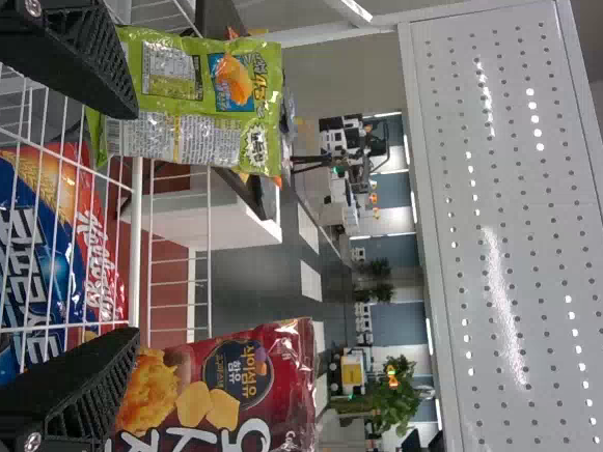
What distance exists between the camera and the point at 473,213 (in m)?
0.433

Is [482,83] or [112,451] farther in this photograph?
[482,83]

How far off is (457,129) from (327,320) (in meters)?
6.689

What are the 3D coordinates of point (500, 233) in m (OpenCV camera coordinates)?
(0.208, 0.008, 0.425)

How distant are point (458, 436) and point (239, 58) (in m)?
0.471

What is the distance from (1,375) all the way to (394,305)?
7512 millimetres

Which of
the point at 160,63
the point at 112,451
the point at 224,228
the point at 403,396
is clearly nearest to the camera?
the point at 112,451

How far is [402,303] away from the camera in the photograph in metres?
7.485

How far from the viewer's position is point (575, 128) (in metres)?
0.427

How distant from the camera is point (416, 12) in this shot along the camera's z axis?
48.8 cm

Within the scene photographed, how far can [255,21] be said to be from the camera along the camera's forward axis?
2012 millimetres

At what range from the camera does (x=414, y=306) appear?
740.7cm

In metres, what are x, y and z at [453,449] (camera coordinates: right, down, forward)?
(0.147, 0.217, 0.395)

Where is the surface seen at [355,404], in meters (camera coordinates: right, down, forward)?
(0.881, 2.936, 6.694)

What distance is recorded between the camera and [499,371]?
1.312 feet

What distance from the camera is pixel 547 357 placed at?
396 mm

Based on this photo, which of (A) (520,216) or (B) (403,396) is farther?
(B) (403,396)

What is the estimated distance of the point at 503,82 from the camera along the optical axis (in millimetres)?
450

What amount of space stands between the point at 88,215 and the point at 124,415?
0.679 ft

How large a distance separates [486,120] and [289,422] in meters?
0.384

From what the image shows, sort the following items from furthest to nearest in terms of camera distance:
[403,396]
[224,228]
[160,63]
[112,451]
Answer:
[403,396], [224,228], [160,63], [112,451]

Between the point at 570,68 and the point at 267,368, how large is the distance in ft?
1.483
